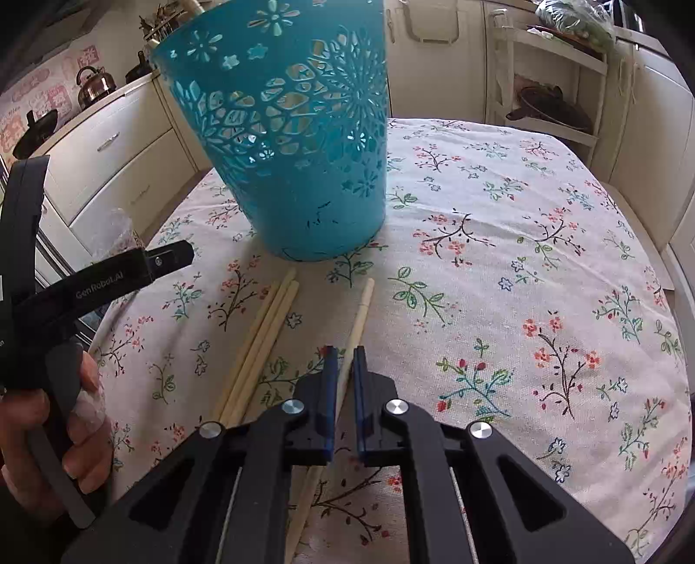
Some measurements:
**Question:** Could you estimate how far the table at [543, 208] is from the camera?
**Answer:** I'd say 17.1 cm.

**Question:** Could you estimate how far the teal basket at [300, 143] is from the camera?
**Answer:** I'd say 10.5 cm.

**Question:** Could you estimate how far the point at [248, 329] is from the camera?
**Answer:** I'd say 15.0 cm.

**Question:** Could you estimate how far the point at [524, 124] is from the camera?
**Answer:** I'd say 51.2 cm.

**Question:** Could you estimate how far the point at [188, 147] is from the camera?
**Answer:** I'd say 111.1 cm.

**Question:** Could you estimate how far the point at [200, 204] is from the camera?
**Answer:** I'd say 25.5 cm.

